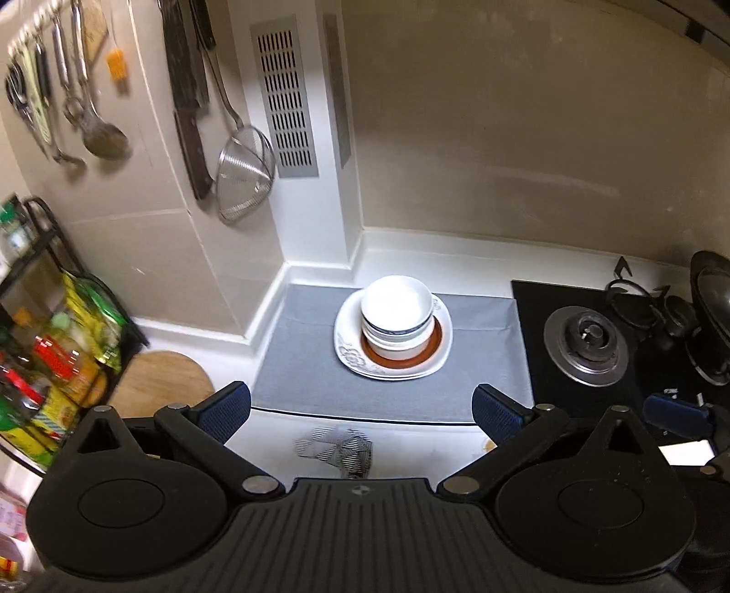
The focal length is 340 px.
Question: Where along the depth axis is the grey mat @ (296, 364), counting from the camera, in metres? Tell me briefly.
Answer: The grey mat @ (296, 364) appears at a camera distance of 0.606 metres.

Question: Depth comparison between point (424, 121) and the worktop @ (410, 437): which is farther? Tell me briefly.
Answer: Of point (424, 121) and the worktop @ (410, 437), the more distant from the viewpoint is point (424, 121).

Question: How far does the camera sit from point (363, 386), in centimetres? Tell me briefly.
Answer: The distance between the lens and point (363, 386) is 56.9 centimetres.

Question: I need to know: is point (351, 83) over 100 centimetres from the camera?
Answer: No

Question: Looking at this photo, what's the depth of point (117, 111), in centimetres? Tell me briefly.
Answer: Point (117, 111) appears at a camera distance of 29.4 centimetres.

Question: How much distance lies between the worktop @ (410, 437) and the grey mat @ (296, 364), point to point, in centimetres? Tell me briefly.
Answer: Measured in 3D, the distance from the worktop @ (410, 437) to the grey mat @ (296, 364) is 24.3 centimetres.

